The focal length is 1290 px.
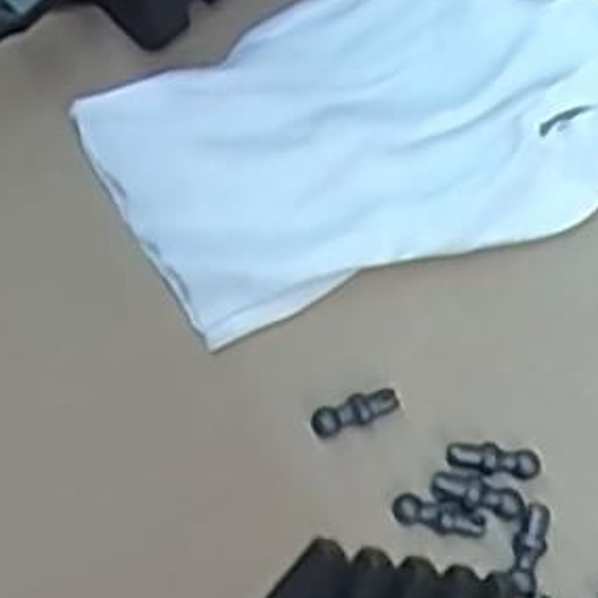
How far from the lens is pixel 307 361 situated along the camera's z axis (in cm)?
30.5

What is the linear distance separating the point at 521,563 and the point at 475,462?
0.079 feet

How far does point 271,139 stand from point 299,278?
0.119 ft

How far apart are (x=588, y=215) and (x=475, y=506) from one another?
79mm

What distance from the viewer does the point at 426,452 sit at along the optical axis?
0.30 meters

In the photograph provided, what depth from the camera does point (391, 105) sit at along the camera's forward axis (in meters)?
0.33

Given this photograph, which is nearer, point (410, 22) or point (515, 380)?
point (515, 380)

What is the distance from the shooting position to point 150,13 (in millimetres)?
313

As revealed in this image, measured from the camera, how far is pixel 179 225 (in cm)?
30.7

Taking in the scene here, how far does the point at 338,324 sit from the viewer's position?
0.31 metres

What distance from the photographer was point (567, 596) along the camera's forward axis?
28.9 cm

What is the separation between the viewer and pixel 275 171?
1.024ft

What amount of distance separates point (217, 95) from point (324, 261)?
0.05 meters

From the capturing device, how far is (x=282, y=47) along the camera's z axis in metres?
0.33

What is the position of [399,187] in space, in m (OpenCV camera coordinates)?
(0.024, -0.027, 0.314)

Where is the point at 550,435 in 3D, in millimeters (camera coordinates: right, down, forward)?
(58, 31, 302)

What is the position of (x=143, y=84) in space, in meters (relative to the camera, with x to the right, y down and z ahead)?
(-0.038, -0.052, 0.312)

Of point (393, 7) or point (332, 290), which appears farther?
point (393, 7)

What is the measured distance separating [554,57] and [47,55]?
0.425 ft

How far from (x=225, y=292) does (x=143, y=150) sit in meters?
0.04
